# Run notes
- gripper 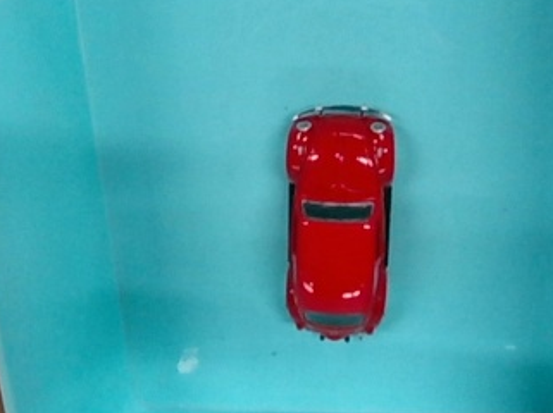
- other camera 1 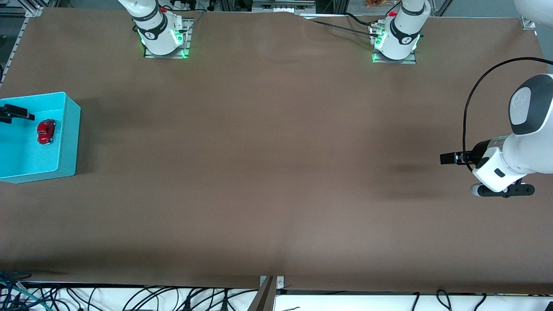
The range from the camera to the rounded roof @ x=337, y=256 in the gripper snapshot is 11 inches.
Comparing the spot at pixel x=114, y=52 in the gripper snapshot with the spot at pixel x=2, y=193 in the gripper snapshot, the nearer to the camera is the spot at pixel x=2, y=193 in the gripper snapshot.
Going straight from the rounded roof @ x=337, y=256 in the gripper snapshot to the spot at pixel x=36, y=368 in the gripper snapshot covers 5 inches.
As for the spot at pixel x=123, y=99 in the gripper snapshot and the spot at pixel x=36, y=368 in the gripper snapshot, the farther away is the spot at pixel x=123, y=99 in the gripper snapshot.
